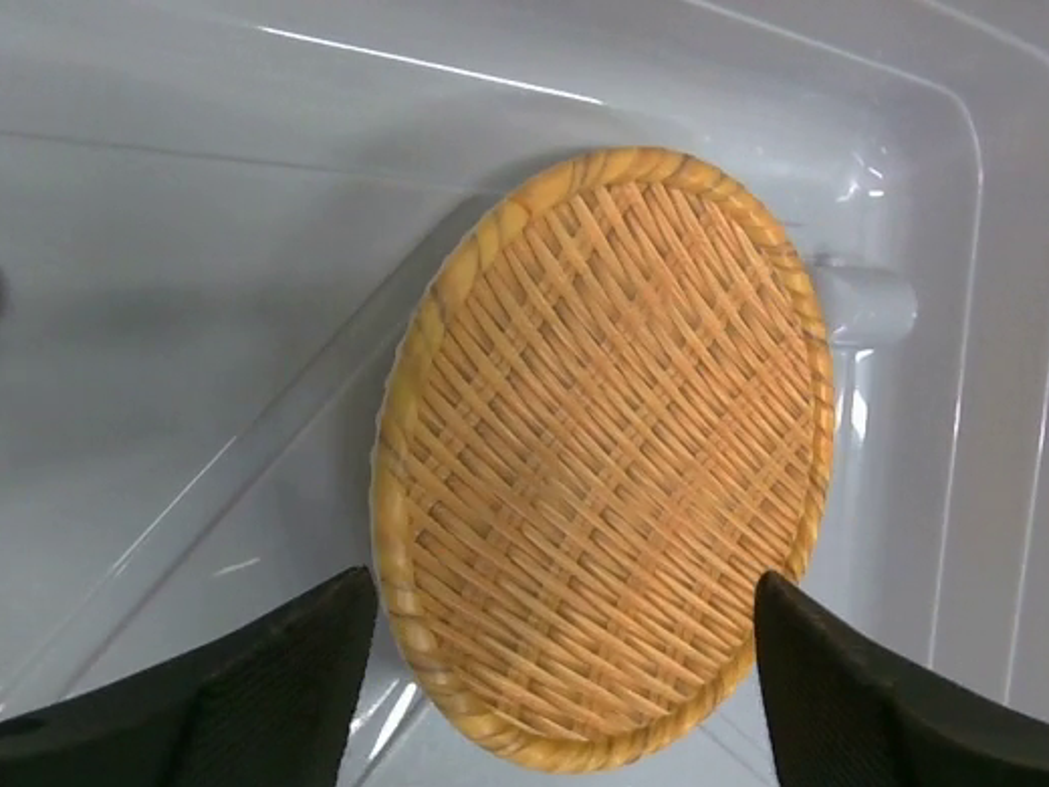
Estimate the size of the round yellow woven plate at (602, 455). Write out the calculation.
True size ≈ 16.8 cm
Edge pixels: (534, 767), (671, 153)
Size in pixels = √((671 - 534)² + (767 - 153)²) = 629 px
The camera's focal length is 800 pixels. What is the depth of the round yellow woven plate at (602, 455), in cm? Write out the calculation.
Distance = focal length × true size / size in pixels = 800 × 16.8 / 629 = 21.4 cm
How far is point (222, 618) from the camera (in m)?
0.18
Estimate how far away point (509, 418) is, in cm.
20.0
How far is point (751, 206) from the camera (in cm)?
23.3
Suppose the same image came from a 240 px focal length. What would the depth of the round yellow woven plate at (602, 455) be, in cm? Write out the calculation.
Distance = focal length × true size / size in pixels = 240 × 16.8 / 629 = 6.4 cm
